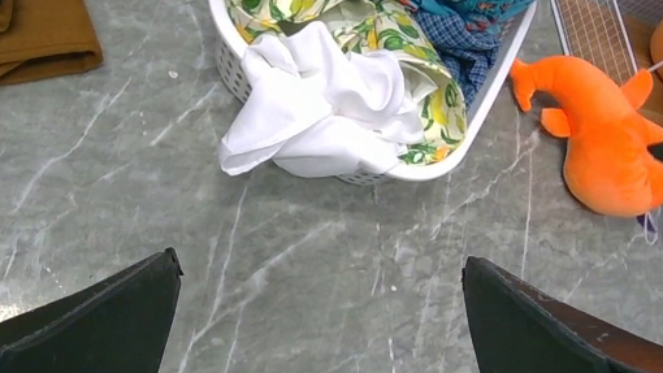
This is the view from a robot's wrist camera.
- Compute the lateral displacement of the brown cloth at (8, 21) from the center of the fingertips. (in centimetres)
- left by 21.2 cm
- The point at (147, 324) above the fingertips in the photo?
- no
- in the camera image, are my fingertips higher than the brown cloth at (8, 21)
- no
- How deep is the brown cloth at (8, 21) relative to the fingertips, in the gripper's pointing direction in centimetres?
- around 21.5 cm
